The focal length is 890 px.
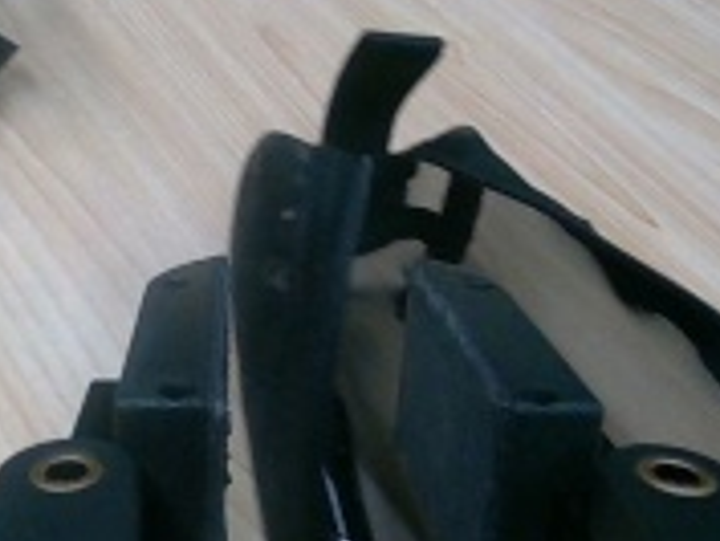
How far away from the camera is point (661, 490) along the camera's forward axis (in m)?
0.075

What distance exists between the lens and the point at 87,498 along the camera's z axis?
0.225ft

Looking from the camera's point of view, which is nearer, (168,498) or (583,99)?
(168,498)

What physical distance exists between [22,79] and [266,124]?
8.3cm

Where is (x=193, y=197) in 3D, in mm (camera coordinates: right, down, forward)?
(-51, -22, 266)

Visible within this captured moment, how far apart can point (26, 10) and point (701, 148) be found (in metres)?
0.246

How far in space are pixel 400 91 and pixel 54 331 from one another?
0.351ft

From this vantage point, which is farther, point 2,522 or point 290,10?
point 290,10

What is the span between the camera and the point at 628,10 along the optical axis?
0.387 metres

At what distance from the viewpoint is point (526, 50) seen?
0.353m

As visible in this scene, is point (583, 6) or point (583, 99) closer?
point (583, 99)

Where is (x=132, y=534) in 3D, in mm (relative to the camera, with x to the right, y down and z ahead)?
(-17, 20, 65)

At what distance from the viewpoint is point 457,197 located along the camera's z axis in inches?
9.15

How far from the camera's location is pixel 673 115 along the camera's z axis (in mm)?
345

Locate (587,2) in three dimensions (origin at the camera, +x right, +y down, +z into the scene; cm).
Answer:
(9.2, -11.1, 38.5)

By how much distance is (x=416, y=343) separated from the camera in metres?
0.103

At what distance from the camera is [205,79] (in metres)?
0.302

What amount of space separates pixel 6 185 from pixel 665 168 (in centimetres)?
22.1

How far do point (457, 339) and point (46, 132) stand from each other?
215 millimetres

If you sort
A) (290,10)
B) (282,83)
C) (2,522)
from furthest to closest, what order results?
(290,10) → (282,83) → (2,522)

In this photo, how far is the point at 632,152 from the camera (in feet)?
1.070

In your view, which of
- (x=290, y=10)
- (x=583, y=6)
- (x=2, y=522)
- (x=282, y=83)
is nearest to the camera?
(x=2, y=522)
